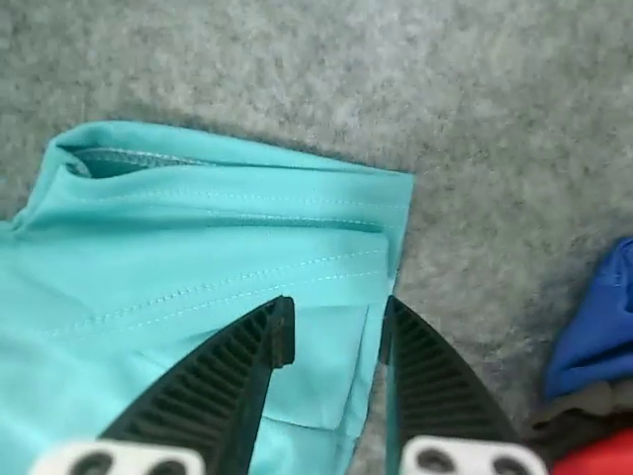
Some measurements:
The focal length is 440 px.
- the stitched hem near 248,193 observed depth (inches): 5.8
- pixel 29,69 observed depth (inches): 5.5
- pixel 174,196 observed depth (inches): 5.7
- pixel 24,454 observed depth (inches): 6.6
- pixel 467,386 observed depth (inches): 3.7
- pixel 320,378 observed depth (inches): 6.4
